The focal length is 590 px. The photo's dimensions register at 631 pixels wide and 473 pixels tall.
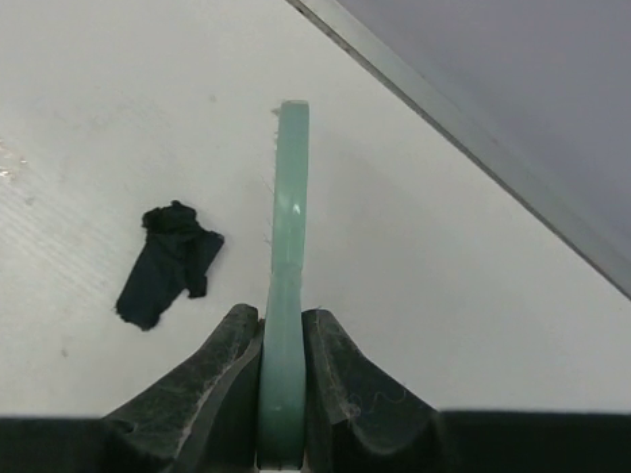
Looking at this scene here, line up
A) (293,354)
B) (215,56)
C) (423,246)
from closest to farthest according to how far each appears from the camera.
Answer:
(293,354) → (215,56) → (423,246)

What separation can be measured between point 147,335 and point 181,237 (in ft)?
0.211

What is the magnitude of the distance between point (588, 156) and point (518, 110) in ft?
0.186

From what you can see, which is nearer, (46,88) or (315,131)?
(46,88)

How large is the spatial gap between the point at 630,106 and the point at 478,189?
11.7 centimetres

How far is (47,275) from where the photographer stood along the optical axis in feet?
1.111

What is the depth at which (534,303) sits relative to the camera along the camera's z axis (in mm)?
441

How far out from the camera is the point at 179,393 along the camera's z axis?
85mm

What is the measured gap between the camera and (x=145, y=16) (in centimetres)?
37.8

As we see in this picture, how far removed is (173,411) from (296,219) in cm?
9.4

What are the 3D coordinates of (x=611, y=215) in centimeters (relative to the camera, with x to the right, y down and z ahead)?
(22.1, -1.6, 44.7)

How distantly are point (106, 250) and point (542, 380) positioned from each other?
0.320 meters

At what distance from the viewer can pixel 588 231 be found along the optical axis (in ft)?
1.543

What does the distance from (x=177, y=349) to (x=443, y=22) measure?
0.884 ft

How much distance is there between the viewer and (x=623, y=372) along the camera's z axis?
458mm

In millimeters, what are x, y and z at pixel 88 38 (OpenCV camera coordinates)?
(-144, -125, 365)

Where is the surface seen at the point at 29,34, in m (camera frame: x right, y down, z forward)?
(-0.177, -0.124, 0.354)

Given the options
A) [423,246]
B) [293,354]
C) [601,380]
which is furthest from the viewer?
[601,380]

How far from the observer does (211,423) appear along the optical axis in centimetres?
7.2

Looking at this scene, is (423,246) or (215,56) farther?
(423,246)

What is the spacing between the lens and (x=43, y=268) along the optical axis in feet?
1.110

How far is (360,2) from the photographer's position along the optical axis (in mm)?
418
